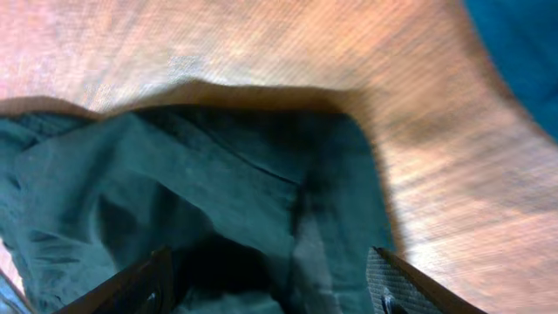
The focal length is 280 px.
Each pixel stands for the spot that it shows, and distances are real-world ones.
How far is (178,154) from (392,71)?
11.2 centimetres

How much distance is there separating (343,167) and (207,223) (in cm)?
10.0

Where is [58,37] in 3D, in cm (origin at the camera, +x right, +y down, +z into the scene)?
(-14.5, -7.9, 18.6)

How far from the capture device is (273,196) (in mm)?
140

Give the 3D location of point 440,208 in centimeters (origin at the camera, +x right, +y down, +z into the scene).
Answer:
(7.0, 2.2, 11.9)

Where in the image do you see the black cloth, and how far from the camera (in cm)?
(219, 175), 14.7 cm

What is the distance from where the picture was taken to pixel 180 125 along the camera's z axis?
14.6 cm

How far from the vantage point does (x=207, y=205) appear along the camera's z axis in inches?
6.40

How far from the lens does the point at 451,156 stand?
0.110 meters

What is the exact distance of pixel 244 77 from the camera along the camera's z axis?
13.8 centimetres

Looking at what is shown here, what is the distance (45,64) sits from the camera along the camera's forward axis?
20.4 cm

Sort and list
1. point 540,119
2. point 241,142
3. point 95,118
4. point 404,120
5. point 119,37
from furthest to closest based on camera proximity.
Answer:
1. point 95,118
2. point 119,37
3. point 241,142
4. point 404,120
5. point 540,119

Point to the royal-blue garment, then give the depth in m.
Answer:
[523, 52], 0.086 m

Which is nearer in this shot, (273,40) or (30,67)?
(273,40)

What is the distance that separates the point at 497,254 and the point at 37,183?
296 mm

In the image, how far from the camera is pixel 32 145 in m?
0.219

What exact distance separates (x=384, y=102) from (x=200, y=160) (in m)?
0.093

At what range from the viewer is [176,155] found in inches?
6.04

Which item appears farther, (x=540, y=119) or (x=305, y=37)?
(x=305, y=37)
